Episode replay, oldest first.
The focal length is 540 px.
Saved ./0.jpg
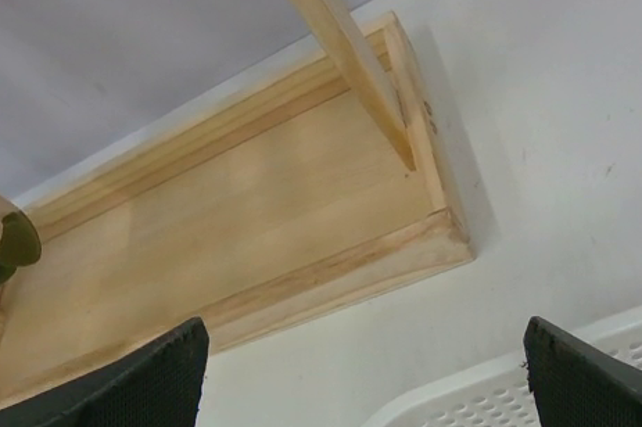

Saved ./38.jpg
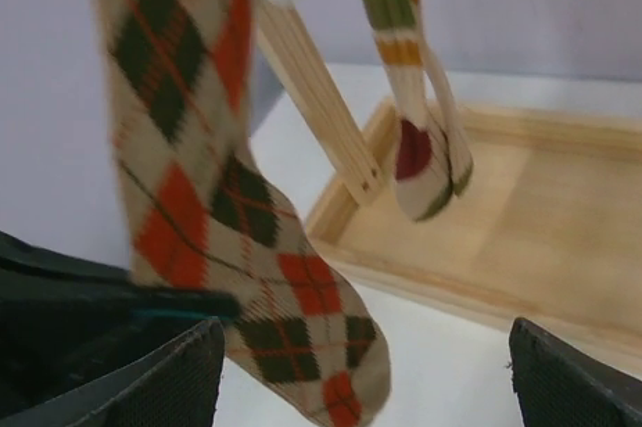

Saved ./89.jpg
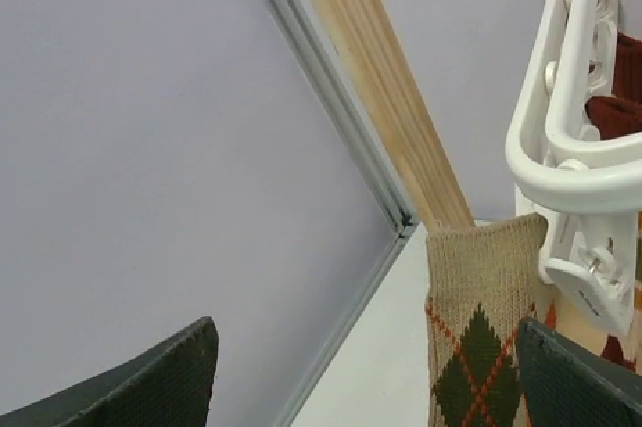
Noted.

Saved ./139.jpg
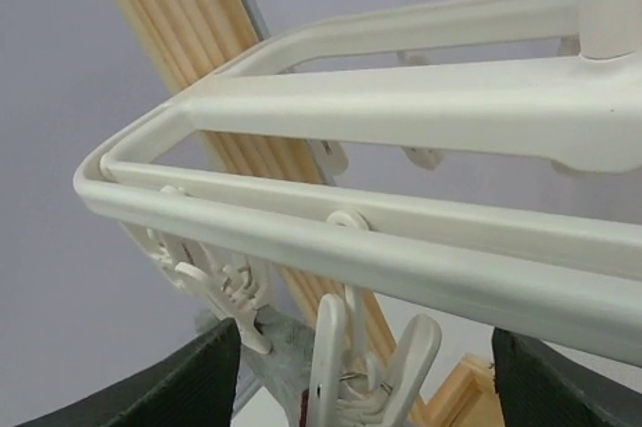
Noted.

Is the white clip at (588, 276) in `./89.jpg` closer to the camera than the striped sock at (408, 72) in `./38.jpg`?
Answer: Yes
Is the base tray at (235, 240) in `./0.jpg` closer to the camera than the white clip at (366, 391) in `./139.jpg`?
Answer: No
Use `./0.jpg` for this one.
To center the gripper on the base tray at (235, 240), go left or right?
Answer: left
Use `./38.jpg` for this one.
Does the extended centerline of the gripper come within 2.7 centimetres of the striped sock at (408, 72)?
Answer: No
